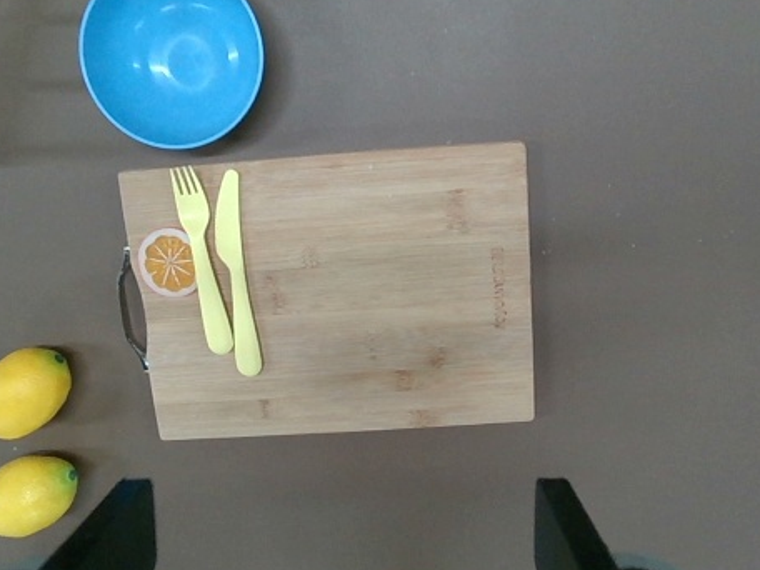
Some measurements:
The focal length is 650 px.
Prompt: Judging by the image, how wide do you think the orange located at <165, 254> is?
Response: 4.5 cm.

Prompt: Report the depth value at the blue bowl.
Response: 49.6 cm.

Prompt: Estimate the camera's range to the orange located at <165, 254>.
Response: 52.8 cm.

